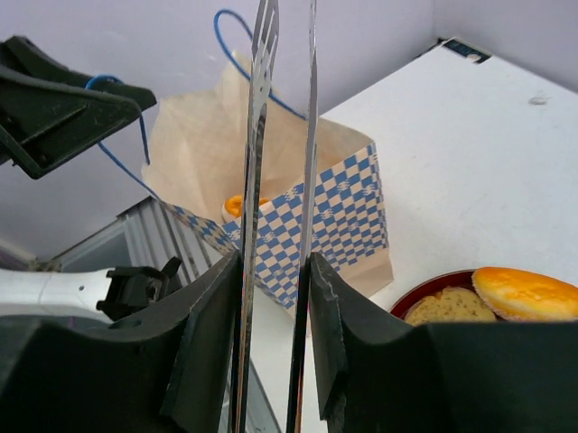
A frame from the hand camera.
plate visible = true
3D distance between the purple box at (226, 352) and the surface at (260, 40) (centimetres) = not found
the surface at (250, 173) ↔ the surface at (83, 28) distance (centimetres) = 55.0
